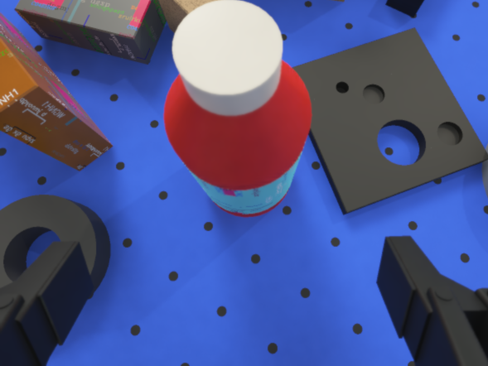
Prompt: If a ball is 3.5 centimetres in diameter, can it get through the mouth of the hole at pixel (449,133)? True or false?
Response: False.

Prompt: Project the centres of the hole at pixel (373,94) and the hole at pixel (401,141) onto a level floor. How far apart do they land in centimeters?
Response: 3.7

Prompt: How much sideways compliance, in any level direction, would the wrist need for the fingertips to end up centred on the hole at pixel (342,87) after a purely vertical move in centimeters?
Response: 13.1

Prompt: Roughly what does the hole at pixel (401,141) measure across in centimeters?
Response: 3.1

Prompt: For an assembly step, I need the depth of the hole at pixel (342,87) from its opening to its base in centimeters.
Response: 0.8

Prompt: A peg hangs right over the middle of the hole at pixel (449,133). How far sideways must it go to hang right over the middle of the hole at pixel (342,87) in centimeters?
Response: 7.5

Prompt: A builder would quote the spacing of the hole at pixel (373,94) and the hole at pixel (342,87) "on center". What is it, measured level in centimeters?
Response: 2.1

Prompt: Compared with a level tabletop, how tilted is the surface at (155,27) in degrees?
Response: 90

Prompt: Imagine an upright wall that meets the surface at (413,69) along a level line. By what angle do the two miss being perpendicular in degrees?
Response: 0

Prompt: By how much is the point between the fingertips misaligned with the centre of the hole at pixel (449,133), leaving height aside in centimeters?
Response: 15.4

